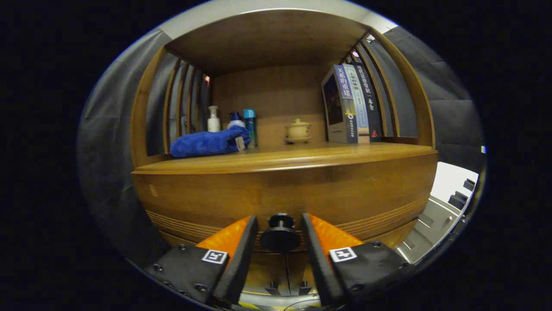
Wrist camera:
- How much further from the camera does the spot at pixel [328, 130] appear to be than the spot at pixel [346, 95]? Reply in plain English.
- Approximately 167 mm.
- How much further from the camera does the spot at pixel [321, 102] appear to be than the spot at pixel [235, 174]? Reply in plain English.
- Approximately 361 mm.
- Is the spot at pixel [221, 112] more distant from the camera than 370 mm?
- yes
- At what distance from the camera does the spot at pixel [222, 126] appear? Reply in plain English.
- The camera is 556 mm from the spot at pixel [222, 126].
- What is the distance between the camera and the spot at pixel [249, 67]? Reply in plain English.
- Depth: 476 mm.
